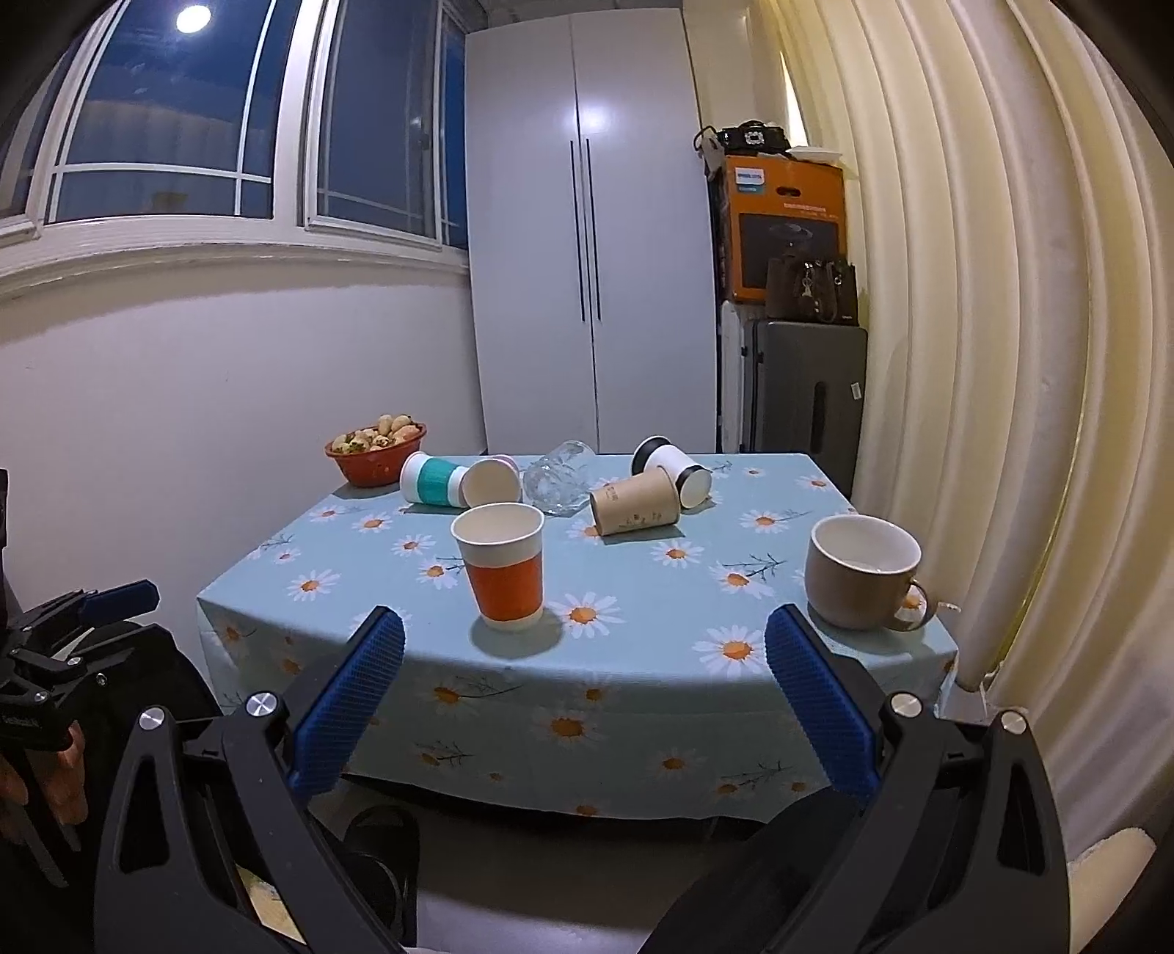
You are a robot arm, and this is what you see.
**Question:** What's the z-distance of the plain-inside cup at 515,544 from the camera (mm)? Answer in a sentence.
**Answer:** The z-distance from the camera to the plain-inside cup at 515,544 is 324 millimetres.

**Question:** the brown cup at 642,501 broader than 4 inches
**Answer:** no

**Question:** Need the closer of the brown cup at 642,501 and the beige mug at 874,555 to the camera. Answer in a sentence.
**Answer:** Looking at the brown cup at 642,501 and the beige mug at 874,555, the camera sits closer to the beige mug.

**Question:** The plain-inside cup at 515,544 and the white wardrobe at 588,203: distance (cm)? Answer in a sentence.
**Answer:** Measured point to point, the plain-inside cup at 515,544 and the white wardrobe at 588,203 are 171.2 centimetres apart.

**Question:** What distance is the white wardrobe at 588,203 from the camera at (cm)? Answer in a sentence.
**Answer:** Measured from the camera, the white wardrobe at 588,203 is 155.6 centimetres away.

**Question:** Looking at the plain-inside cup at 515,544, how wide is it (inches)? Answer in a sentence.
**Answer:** To grasp the plain-inside cup at 515,544, the gripper must open about 2.3 inches.

